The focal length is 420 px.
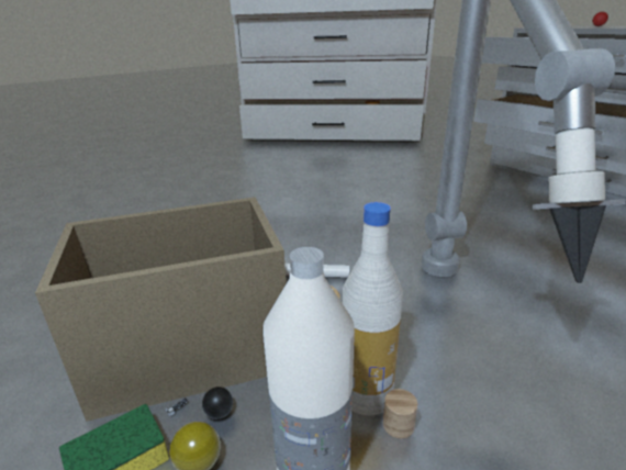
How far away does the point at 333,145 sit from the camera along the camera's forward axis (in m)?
1.82

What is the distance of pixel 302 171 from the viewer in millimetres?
1521

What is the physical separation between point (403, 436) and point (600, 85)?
0.51 meters

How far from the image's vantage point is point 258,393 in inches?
24.76

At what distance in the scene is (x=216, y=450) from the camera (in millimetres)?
508

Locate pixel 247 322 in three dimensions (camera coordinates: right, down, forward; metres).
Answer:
(-0.093, 0.124, 0.601)

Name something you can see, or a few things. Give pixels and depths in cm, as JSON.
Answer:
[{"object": "ball", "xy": [194, 448], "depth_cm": 49.0}, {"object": "bottle", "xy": [310, 383], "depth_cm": 38.4}, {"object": "cylinder", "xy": [400, 413], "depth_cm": 53.8}]

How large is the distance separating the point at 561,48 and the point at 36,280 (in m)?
1.04

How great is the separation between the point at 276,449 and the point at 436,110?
228.4cm

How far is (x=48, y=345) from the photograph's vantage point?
730mm

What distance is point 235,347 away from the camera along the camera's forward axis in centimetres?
61.4

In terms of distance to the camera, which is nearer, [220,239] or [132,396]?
[132,396]

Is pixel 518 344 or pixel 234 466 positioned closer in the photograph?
pixel 234 466

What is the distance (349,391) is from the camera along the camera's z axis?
16.70 inches

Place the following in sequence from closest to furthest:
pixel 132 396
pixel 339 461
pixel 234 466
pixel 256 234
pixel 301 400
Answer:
pixel 301 400 < pixel 339 461 < pixel 234 466 < pixel 132 396 < pixel 256 234

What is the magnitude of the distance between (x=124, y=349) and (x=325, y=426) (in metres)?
0.30

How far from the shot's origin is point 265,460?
533 mm

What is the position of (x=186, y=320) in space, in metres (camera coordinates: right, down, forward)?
(-0.171, 0.115, 0.567)
